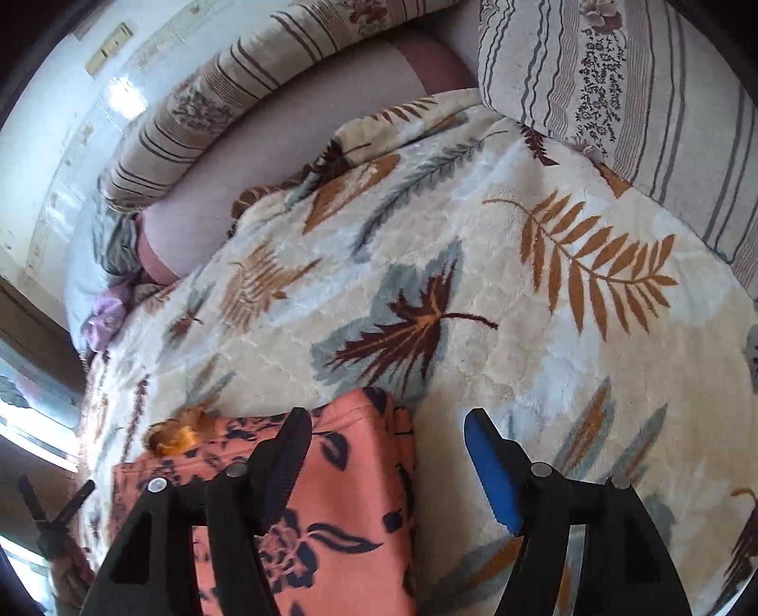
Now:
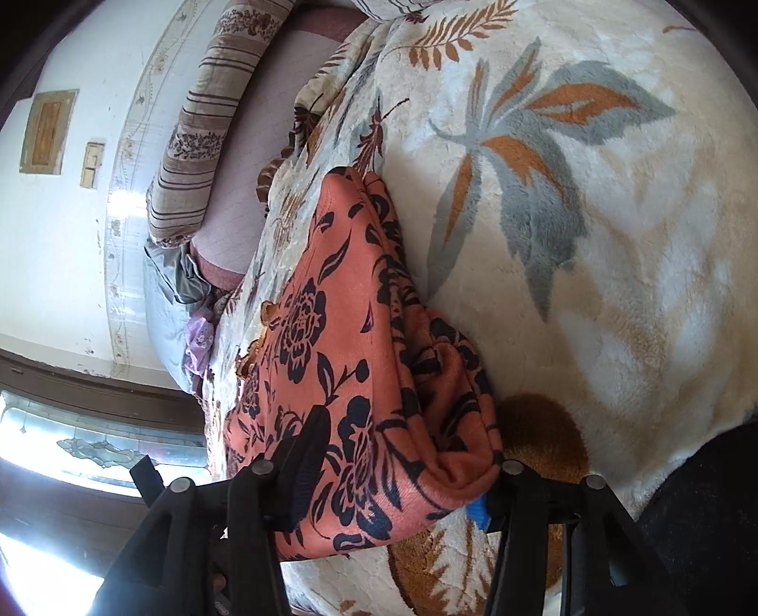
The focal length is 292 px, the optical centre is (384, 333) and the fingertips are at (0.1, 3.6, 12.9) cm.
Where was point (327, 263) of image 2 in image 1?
[328, 531]
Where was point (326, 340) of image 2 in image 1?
[309, 599]
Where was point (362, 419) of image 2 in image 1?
out of view
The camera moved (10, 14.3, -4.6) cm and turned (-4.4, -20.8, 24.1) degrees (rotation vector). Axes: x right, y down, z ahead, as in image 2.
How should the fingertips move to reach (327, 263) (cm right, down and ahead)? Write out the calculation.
Match in image 1: (328, 531)
Lens distortion: too large to triangulate
Estimated depth: about 18.6 cm
Right of the camera: about -3.7 cm
Down from the camera: about -4.6 cm
From the fingertips = (right, down, depth) - fingertips = (-3.7, -4.6, 18.6) - (0.1, 3.6, 12.9) = (-3.8, -8.2, 5.7) cm
Between the fingers? no
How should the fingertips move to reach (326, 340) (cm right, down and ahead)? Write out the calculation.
Match in image 1: (309, 599)
Lens distortion: too large to triangulate
Estimated depth: about 16.9 cm
Right of the camera = (x - centre x) * depth / focal length = (326 - 384) * 16.9 / 292 = -3.4 cm
Down from the camera = (y - centre y) * depth / focal length = (340 - 333) * 16.9 / 292 = 0.4 cm
From the fingertips = (right, down, depth) - fingertips = (-3.4, 0.4, 16.9) - (0.1, 3.6, 12.9) = (-3.5, -3.2, 4.0) cm
Between the fingers? no
